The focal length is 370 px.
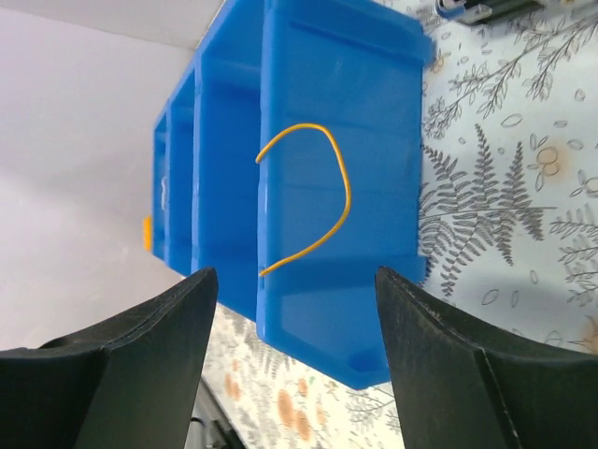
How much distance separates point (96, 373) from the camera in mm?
62

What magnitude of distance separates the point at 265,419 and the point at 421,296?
42.3 cm

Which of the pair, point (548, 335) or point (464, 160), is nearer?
point (548, 335)

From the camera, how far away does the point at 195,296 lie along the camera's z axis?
0.117 m

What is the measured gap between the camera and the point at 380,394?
10.65 inches

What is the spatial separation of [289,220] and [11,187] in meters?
0.758

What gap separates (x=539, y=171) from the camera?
0.173 meters

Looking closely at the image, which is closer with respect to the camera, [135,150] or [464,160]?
[464,160]

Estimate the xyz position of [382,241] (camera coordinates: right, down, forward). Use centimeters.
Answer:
(5.0, 0.8, 21.9)

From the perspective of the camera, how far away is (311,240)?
0.626ft

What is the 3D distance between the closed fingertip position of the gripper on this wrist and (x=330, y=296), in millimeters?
54

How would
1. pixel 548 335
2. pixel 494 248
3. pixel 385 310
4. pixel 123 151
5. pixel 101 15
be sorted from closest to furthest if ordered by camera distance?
1. pixel 385 310
2. pixel 548 335
3. pixel 494 248
4. pixel 101 15
5. pixel 123 151

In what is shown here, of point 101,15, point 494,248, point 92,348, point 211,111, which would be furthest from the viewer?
point 101,15

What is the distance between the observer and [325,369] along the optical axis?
0.639 ft

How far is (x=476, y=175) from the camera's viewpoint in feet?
0.663

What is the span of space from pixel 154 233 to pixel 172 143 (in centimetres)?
18.9

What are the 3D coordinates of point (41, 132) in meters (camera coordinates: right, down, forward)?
(-0.505, -0.189, 0.711)

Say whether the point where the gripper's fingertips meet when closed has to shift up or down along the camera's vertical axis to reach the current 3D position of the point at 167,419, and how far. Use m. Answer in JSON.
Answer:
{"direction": "down", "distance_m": 0.030}

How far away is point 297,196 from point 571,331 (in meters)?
0.138

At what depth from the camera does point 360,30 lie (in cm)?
19.8

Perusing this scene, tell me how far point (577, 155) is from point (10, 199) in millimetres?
869

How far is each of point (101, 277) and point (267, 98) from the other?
0.756 m

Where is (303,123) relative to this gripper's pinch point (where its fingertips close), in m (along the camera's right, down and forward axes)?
(0.003, -0.073, 0.038)

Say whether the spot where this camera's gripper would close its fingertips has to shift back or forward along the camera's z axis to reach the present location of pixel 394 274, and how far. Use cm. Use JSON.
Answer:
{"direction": "back", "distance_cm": 1.8}

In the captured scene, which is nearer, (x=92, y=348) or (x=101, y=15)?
(x=92, y=348)

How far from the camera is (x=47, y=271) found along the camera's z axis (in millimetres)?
740

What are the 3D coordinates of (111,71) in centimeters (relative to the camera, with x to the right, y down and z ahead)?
(-39.0, -32.6, 75.6)
